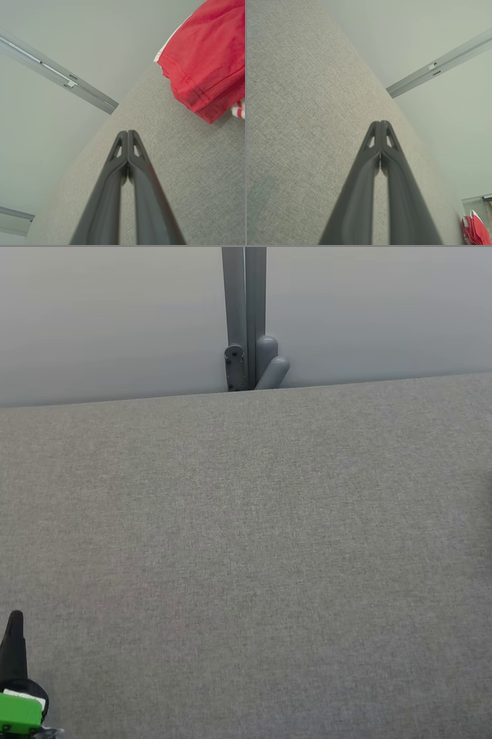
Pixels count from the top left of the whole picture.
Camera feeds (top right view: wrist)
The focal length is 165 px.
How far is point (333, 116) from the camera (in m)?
0.224
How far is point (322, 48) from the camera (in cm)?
26.7
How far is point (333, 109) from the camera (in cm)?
23.0
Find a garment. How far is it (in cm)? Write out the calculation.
Position in the image: (475, 231)
Opposite edges: (462, 232), (485, 226)
Size in the image = √((485 - 462)² + (232 - 226)²) = 24 px
Physical size ≈ 6.5 cm
Depth = focal length × physical size / size in the image = 165 × 6.5 / 24 = 44.7 cm
